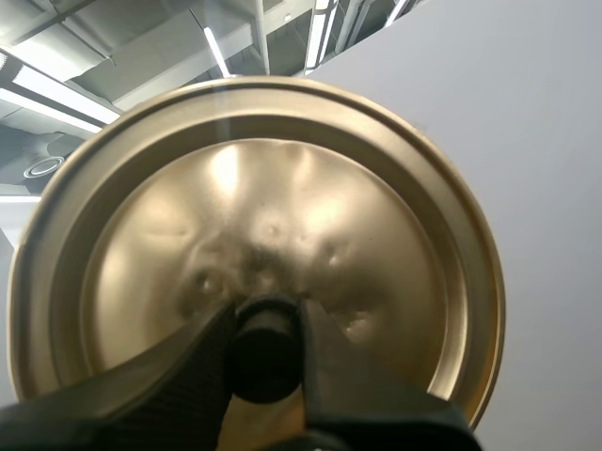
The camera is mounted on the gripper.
Question: Estimate how far from the lens pixel [577, 272] is. (in inches)
Answer: 15.4 inches

Question: Please identify which of pixel [108, 76] and the small black knob at [265, 356] is nearest the camera.
Answer: the small black knob at [265, 356]

Question: What's the distance from my viewpoint to pixel [127, 47]? (in inches)
Answer: 95.0 inches

